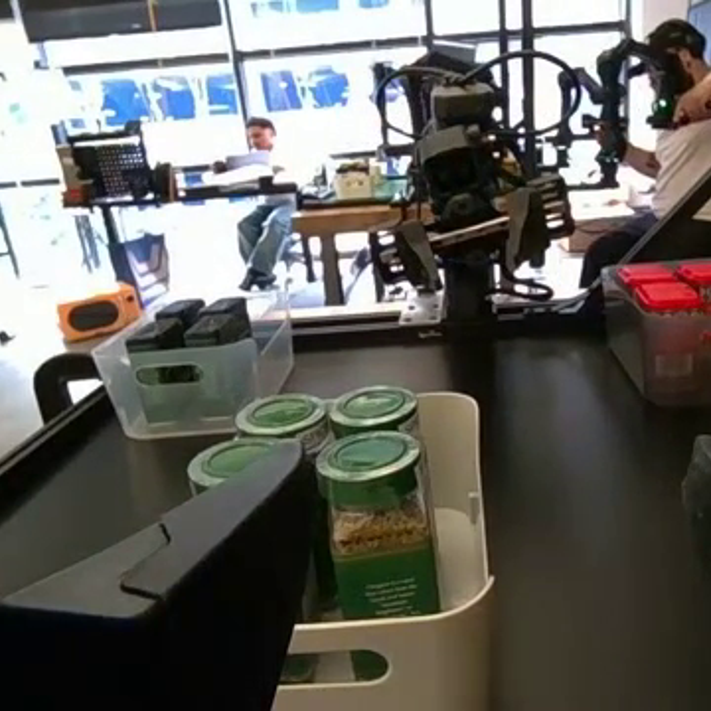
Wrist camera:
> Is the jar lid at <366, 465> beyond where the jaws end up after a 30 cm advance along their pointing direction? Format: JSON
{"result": false}
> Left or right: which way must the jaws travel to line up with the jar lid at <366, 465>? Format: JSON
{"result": "left"}
